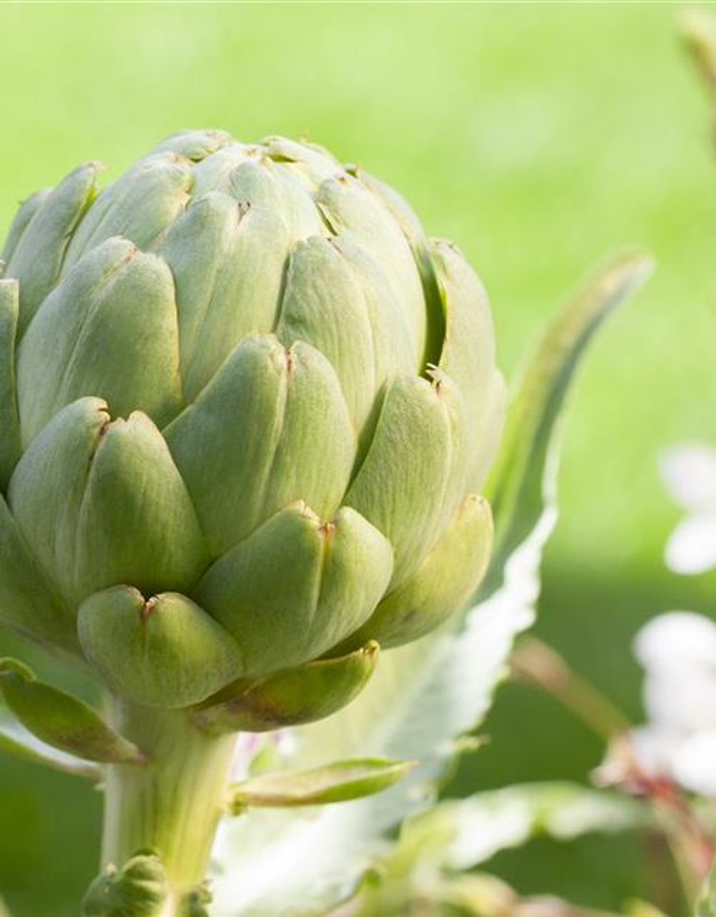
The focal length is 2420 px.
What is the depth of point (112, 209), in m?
0.436
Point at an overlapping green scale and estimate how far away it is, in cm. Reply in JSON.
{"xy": [347, 318], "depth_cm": 42.4}
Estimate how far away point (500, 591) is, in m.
0.516
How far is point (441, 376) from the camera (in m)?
0.435
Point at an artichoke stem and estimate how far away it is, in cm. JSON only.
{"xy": [165, 795], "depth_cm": 46.9}
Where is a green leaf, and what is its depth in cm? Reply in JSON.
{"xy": [549, 403], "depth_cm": 52.5}
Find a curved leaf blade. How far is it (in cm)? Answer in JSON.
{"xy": [318, 784], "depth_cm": 46.9}
